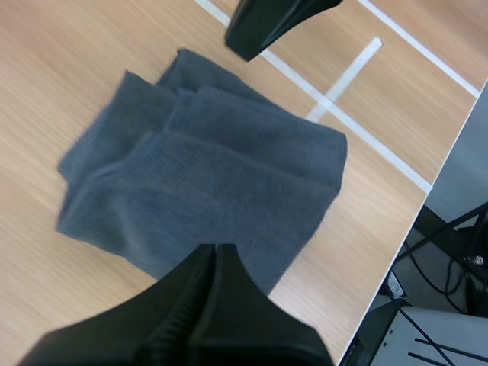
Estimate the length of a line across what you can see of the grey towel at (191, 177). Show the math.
Real size ~ 22.3 cm
Edge pixels: (93, 123), (307, 241)
Apparent size = sqrt((307 - 93)**2 + (241 - 123)**2) = 244 px
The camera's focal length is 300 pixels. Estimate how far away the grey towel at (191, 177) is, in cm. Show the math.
Distance from the camera = focal length * real size / apparent size = 300 * 22.3 / 244 = 27.4 cm
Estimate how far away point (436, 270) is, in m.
1.12
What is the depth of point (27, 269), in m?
0.23
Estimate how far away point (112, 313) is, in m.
0.06
